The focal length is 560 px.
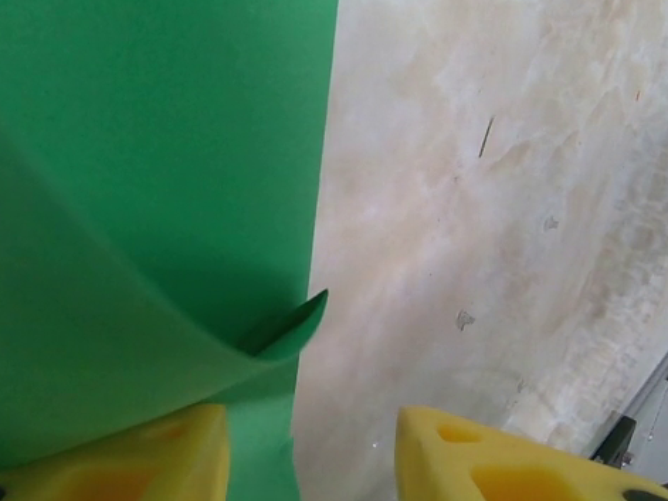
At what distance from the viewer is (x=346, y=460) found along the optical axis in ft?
0.445

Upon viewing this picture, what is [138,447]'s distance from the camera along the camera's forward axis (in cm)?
7.4

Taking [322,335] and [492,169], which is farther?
[492,169]

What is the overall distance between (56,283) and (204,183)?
0.075ft

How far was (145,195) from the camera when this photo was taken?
0.223ft

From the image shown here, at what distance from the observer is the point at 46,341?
0.062m

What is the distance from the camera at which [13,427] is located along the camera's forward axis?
2.53 inches

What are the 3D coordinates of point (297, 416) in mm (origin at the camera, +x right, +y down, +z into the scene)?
(-8, 33, 114)

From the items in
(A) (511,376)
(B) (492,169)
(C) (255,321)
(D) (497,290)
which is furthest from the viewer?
(A) (511,376)

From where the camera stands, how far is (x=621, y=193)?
0.245m

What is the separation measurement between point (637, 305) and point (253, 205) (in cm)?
34.9

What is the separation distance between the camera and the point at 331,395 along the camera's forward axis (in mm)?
121

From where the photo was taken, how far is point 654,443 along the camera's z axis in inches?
26.98

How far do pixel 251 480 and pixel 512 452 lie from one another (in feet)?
0.163

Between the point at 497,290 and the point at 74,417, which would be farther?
the point at 497,290

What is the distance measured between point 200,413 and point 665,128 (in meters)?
0.268

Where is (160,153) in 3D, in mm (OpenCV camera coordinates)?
(-21, -12, 67)
